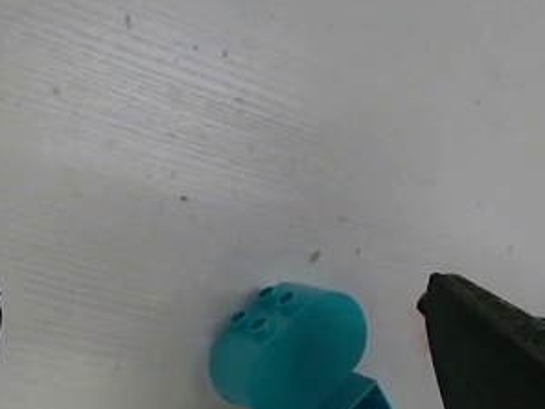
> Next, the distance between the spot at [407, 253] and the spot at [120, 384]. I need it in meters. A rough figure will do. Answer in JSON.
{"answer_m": 0.16}
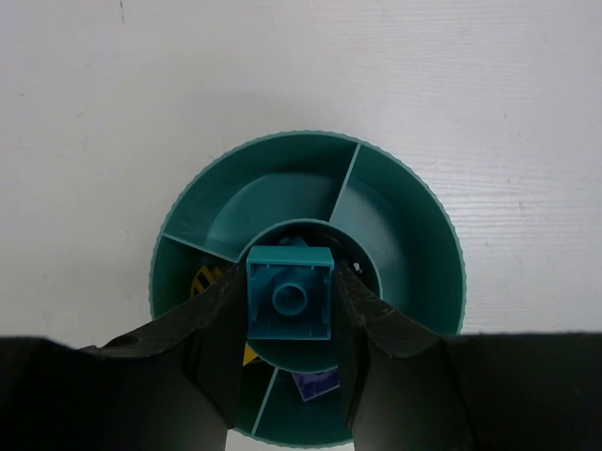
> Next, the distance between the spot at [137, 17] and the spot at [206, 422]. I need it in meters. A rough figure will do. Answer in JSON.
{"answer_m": 0.30}
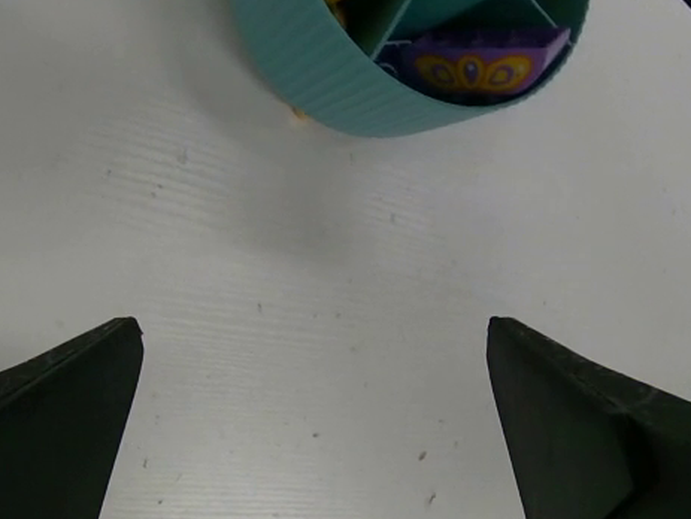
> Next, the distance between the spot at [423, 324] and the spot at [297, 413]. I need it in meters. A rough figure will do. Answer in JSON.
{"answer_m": 0.09}
